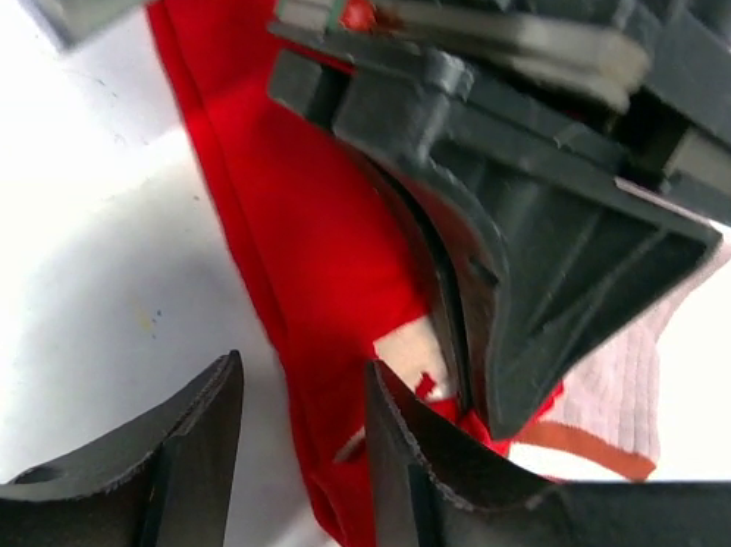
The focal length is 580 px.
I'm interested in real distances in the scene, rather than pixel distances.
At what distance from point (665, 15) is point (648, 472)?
205 millimetres

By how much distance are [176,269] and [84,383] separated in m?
0.036

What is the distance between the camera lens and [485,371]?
150 mm

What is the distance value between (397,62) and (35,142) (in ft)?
0.302

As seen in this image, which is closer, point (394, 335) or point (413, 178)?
point (413, 178)

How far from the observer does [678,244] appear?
141mm

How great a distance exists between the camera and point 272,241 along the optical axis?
0.509ft

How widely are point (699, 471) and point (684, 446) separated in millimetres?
18

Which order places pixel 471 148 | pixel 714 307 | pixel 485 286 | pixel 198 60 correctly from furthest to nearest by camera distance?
pixel 714 307, pixel 198 60, pixel 485 286, pixel 471 148

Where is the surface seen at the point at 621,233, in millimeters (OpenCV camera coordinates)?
(57, -9, 132)

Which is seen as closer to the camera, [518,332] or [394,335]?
[518,332]

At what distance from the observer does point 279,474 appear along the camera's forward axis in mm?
156

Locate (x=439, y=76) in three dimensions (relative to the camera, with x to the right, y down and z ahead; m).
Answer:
(0.010, -0.027, 0.080)

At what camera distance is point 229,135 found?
15.2 cm

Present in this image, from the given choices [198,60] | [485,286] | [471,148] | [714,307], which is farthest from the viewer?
[714,307]

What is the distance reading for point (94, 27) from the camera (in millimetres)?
67

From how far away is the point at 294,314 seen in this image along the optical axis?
15.5cm

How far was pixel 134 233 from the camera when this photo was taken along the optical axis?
14.1 centimetres

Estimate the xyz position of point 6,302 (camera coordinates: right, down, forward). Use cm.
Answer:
(-8.0, 0.6, 12.2)

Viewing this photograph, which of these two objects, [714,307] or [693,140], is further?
[714,307]

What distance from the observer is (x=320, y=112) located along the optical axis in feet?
0.356

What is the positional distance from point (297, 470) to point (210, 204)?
0.078 meters
